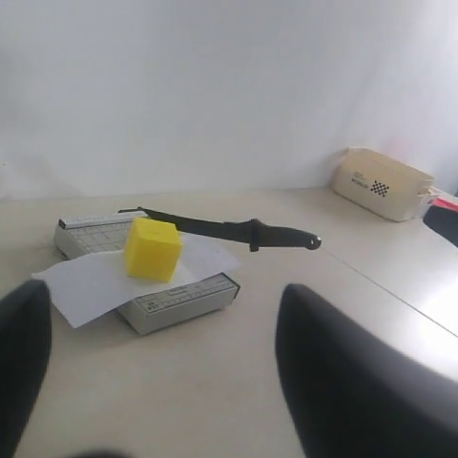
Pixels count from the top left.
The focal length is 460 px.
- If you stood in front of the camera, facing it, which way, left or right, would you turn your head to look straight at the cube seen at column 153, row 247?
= right
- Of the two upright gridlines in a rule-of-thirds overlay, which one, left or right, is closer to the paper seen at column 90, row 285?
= left
